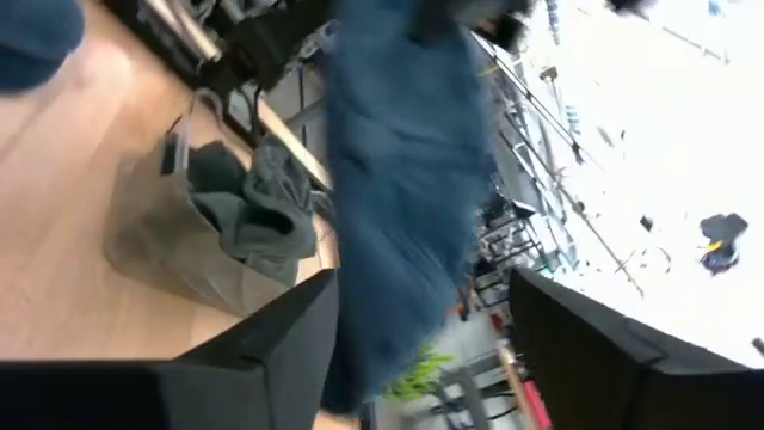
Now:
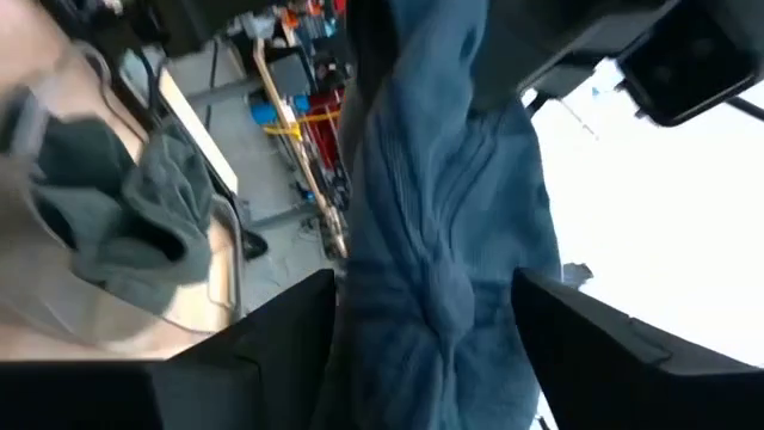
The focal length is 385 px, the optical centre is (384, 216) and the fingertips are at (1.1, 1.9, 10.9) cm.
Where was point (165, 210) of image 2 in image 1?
[275, 199]
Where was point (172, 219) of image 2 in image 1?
[280, 204]
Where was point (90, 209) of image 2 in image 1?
[225, 205]
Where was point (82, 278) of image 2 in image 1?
[231, 257]
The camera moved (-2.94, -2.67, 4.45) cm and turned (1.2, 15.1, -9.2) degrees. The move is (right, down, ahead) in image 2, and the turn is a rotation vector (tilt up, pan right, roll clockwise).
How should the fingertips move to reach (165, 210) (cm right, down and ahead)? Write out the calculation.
In image 1: (275, 199)
Lens distortion: small
Corrected for the turn = (275, 199) rotated by (-1.2, -15.1, 9.2) degrees = (158, 177)
Shift in y = 177 − 210 = -33 px
Pixels from centre = 177 − 216 = -39 px
Depth = (focal length × move down − pixels from centre × move ahead) ÷ shift = (385 × (-2.67) − (-39) × 4.45) ÷ (-33) = (-1027.95 − (-173.55)) ÷ (-33) = -854.4 ÷ (-33) = 25.9 cm
Right of the camera ≈ -14.9 cm
Down from the camera ≈ -0.4 cm
Offset = (right, down, depth) − fingertips = (-14.9, -0.4, 25.9) − (1.1, 1.9, 10.9) = (-16.0, -2.3, 15.0) cm
Between the fingers? no
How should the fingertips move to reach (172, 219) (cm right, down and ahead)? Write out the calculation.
In image 1: (280, 204)
Lens distortion: small
Corrected for the turn = (280, 204) rotated by (-1.2, -15.1, 9.2) degrees = (164, 184)
Shift in y = 184 − 219 = -35 px
Pixels from centre = 184 − 216 = -32 px
Depth = (focal length × move down − pixels from centre × move ahead) ÷ shift = (385 × (-2.67) − (-32) × 4.45) ÷ (-35) = (-1027.95 − (-142.4)) ÷ (-35) = -885.55 ÷ (-35) = 25.3 cm
Right of the camera = (x − centre x) × depth ÷ focal length = (172 − 384) × 25.3 ÷ 385 = -13.9 cm
Down from the camera = (y − centre y) × depth ÷ focal length = (219 − 216) × 25.3 ÷ 385 = 0.2 cm
Offset = (right, down, depth) − fingertips = (-13.9, 0.2, 25.3) − (1.1, 1.9, 10.9) = (-15.0, -1.7, 14.4) cm
Between the fingers? no
